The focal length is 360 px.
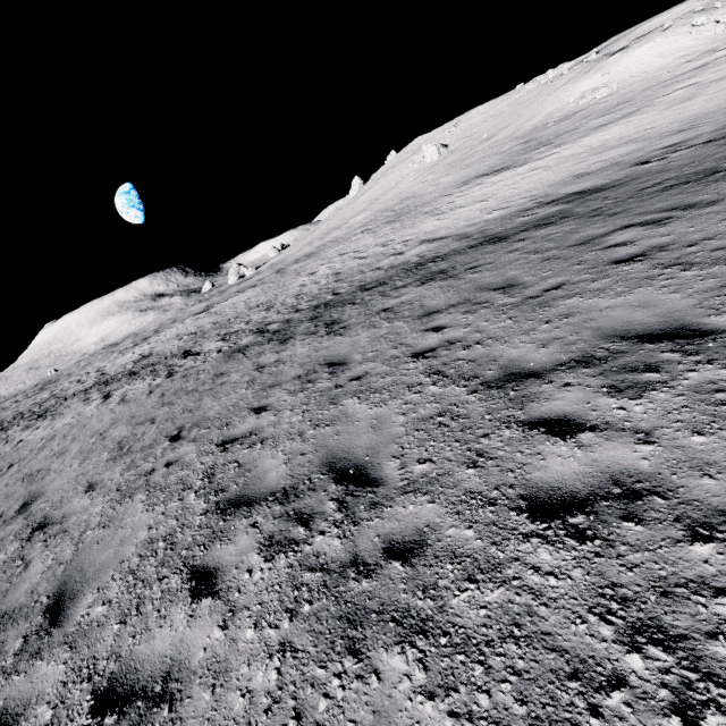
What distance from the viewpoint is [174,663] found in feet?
10.5

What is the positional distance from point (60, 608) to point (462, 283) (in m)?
9.85

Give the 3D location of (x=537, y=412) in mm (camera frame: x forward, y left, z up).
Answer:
(4082, -1958, -555)

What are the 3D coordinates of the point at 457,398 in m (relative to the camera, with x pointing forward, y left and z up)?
(4.99, -1.30, -0.49)

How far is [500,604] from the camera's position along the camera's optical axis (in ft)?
8.28

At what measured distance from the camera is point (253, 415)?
25.1ft

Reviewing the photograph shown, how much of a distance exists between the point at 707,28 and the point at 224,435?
43.2 m

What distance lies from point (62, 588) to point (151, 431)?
5.13 m

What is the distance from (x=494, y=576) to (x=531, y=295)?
5.73m

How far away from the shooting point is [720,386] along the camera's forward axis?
11.0ft

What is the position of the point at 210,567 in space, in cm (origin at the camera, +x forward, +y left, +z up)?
(409, 172, -230)

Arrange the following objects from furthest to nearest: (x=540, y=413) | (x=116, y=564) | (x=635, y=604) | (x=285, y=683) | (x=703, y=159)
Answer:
(x=703, y=159)
(x=116, y=564)
(x=540, y=413)
(x=285, y=683)
(x=635, y=604)

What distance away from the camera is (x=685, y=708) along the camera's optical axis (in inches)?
69.9

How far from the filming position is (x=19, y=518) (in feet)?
26.5

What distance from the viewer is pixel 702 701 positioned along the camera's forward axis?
1.77m

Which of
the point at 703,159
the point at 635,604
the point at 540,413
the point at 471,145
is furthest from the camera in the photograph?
the point at 471,145

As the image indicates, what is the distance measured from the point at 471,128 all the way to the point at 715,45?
2896 centimetres

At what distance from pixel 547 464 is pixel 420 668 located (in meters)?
1.99

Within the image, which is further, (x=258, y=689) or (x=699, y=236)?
(x=699, y=236)

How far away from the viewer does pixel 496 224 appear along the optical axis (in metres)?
15.1

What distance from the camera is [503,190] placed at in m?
21.1

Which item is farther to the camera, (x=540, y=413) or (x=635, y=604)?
(x=540, y=413)
